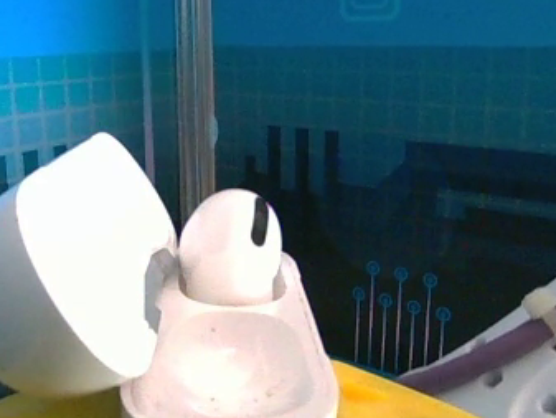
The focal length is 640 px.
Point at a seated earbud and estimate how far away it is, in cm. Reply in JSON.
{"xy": [230, 248], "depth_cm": 8.1}
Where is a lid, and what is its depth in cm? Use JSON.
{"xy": [50, 270], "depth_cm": 5.7}
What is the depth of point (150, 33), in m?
0.86
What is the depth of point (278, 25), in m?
0.83
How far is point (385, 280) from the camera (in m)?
0.80
